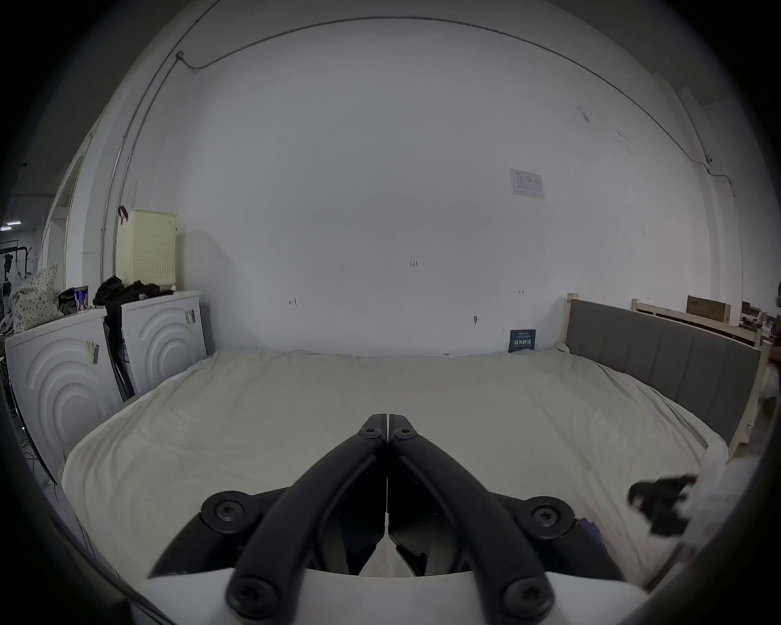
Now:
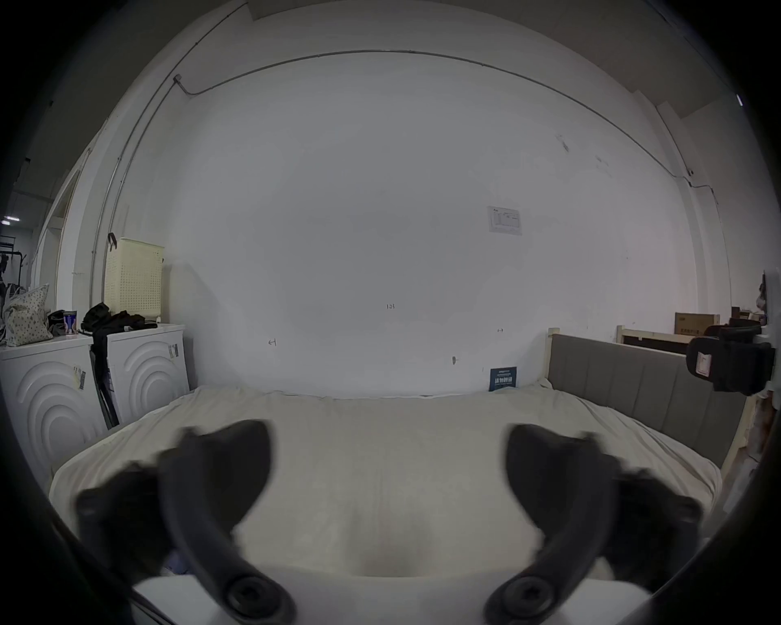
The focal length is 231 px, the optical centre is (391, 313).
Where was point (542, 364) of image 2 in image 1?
[560, 329]
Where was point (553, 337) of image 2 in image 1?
[572, 302]
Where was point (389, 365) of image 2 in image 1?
[411, 323]
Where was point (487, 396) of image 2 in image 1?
[507, 357]
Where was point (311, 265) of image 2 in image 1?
[332, 223]
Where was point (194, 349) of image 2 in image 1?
[211, 314]
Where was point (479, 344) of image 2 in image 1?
[500, 305]
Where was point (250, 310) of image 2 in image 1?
[269, 271]
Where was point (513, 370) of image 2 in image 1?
[532, 333]
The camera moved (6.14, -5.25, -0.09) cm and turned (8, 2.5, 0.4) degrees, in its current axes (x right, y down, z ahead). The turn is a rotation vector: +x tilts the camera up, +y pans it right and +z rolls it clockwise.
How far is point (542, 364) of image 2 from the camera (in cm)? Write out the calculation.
Match in image 1: (560, 329)
Lens distortion: too large to triangulate
Depth by eye ≈ 117.3 cm
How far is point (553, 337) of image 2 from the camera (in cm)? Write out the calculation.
Match in image 1: (572, 302)
Lens distortion: too large to triangulate
Depth by eye ≈ 109.5 cm
